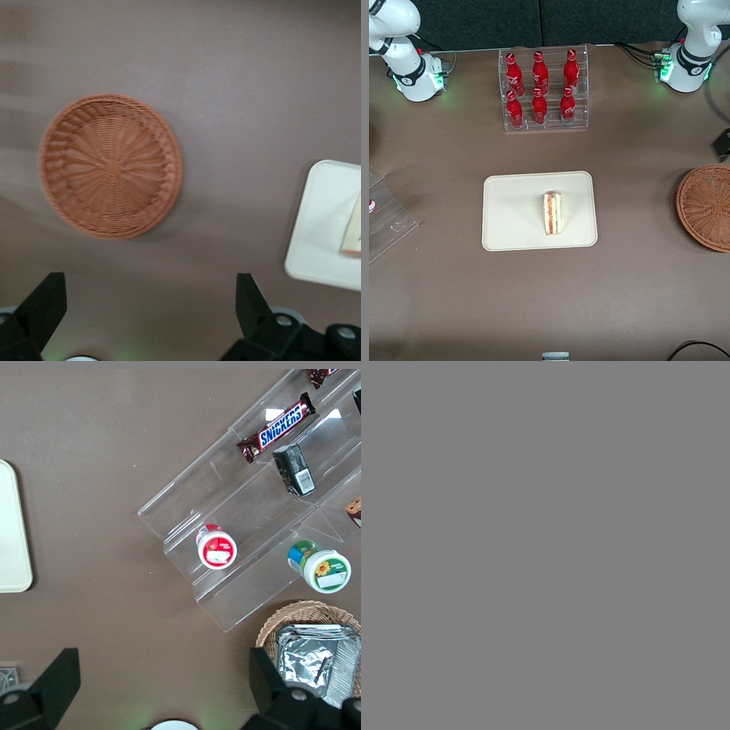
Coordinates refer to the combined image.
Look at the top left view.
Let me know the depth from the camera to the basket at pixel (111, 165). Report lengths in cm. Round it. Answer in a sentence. In this image, the depth of the basket at pixel (111, 165) is roughly 62 cm.
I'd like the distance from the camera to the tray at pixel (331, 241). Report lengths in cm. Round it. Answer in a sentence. The tray at pixel (331, 241) lies at roughly 63 cm from the camera.
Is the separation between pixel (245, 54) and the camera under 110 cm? yes
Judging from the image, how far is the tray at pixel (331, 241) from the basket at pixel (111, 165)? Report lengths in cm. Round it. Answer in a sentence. Measured in 3D, the distance from the tray at pixel (331, 241) to the basket at pixel (111, 165) is 50 cm.
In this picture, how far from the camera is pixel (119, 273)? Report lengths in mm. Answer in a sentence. In camera coordinates, pixel (119, 273) has a depth of 671 mm.
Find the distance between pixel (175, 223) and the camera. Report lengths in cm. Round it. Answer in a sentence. The depth of pixel (175, 223) is 65 cm.
